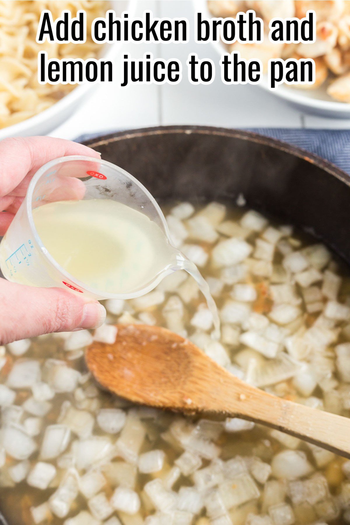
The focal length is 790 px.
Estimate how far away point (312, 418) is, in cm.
30.1
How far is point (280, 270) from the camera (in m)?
0.362
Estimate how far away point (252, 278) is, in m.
0.360
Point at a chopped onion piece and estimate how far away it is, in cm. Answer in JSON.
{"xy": [131, 438], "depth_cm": 32.3}
